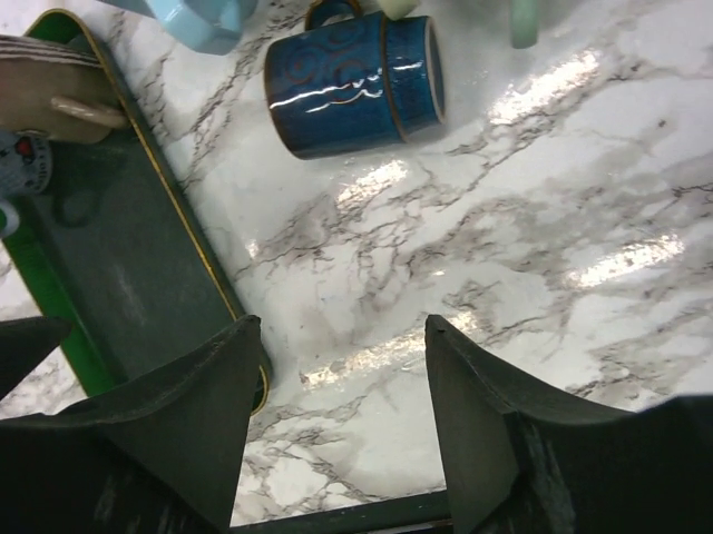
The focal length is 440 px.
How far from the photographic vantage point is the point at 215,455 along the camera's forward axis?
0.335ft

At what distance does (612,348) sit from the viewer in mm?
248

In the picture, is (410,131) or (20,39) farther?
(20,39)

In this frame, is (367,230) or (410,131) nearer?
(410,131)

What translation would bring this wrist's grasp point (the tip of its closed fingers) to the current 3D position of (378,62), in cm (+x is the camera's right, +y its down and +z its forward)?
(1.4, -11.1, 4.4)

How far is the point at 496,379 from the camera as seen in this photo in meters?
0.089

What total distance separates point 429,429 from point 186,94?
28.6cm

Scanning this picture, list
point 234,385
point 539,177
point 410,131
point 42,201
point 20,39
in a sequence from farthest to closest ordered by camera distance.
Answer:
1. point 42,201
2. point 20,39
3. point 539,177
4. point 410,131
5. point 234,385

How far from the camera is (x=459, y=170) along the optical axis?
0.254m

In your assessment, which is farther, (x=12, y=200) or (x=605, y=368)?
(x=12, y=200)

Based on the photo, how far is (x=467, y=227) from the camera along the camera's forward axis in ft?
0.852

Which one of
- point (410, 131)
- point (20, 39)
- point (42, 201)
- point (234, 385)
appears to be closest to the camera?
point (234, 385)

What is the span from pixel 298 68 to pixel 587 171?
159 mm

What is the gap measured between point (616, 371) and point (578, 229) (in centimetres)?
8.6

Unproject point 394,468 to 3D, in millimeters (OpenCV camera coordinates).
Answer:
(26, 144, 314)

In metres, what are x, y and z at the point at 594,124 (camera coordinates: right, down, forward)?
(0.123, -0.076, 0.226)

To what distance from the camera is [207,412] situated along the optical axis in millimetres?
97

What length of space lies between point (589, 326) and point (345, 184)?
16.8 centimetres

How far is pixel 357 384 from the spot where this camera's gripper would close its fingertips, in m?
0.171

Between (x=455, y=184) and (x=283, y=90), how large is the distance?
110 mm

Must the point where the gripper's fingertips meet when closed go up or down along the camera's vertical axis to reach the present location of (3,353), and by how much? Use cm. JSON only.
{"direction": "down", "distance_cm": 2.0}

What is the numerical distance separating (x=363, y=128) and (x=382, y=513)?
0.279 meters

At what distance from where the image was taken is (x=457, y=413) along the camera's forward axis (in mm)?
101

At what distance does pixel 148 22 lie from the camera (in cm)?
29.8

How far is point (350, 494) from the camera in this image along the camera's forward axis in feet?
1.090

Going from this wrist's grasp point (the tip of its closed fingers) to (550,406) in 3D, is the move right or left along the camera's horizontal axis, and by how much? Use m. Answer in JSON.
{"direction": "right", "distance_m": 0.038}

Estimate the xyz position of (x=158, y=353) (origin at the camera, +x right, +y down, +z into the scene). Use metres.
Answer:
(-0.167, 0.070, 0.361)
